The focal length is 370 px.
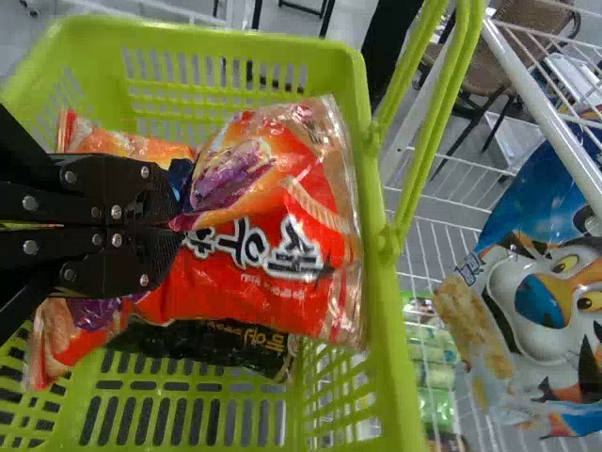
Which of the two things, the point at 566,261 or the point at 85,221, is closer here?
the point at 85,221

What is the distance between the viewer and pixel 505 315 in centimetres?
36.6

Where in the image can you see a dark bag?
[207,347]

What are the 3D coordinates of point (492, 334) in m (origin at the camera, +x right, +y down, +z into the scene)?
(0.191, 0.113, 0.375)

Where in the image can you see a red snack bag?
(272, 253)

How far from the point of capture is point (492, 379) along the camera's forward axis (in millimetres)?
370

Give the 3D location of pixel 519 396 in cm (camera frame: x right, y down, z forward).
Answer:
(20.1, 16.3, 34.4)

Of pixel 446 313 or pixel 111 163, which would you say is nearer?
pixel 111 163

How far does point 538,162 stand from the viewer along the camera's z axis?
378 millimetres

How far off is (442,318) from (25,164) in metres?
0.446

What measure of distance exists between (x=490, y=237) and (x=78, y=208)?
1.388ft

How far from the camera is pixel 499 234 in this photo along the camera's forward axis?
41.0 centimetres

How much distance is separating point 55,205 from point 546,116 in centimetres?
26.1

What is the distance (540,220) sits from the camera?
36.8 cm

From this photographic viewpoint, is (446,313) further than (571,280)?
Yes

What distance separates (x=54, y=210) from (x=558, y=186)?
40.7 centimetres

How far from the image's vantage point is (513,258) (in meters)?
0.379

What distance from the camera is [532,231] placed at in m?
0.372

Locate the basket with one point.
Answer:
[216,35]

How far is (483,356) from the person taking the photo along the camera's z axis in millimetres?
383
